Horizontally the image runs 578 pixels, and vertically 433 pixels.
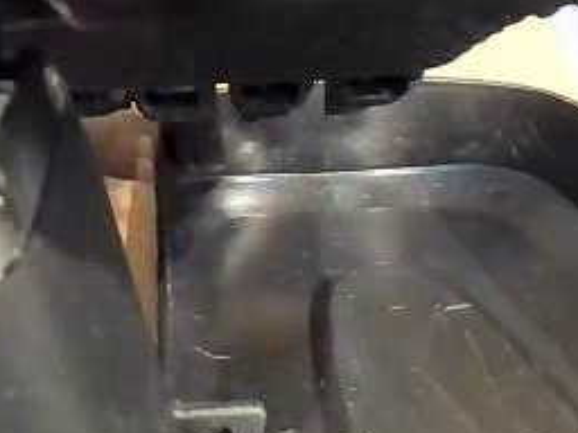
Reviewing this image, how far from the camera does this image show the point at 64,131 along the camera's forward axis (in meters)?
0.062

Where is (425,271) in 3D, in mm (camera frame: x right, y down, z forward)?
(45, 19, 240)

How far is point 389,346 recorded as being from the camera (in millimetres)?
210

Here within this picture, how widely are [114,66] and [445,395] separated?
6.12 inches

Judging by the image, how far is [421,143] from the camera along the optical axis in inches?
10.63

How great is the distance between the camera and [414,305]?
0.742 ft

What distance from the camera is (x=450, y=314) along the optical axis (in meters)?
0.226

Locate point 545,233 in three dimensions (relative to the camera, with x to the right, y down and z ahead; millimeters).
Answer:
(91, 7, 263)

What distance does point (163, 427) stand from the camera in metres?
0.073

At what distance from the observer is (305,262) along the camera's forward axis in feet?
0.765

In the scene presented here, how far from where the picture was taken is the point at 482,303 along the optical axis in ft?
0.763

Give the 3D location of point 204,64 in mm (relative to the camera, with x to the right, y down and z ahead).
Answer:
(-9, -16, 73)

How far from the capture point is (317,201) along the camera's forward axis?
252mm
